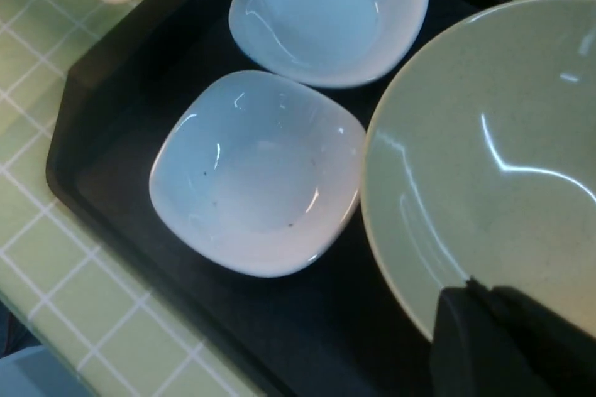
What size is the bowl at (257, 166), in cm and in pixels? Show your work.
Actual size ≈ 12.7 cm
Opposite edges: (208, 258), (312, 90)
Size in pixels = sqrt((312 - 208)^2 + (258 - 90)^2) = 198 px
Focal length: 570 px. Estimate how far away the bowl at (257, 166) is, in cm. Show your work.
Distance = focal length * actual size / size in pixels = 570 * 12.7 / 198 = 36.6 cm
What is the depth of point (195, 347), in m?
0.358
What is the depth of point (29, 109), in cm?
43.1
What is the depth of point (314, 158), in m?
0.378
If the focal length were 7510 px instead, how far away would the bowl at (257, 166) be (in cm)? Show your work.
Distance = focal length * actual size / size in pixels = 7510 * 12.7 / 198 = 481.7 cm
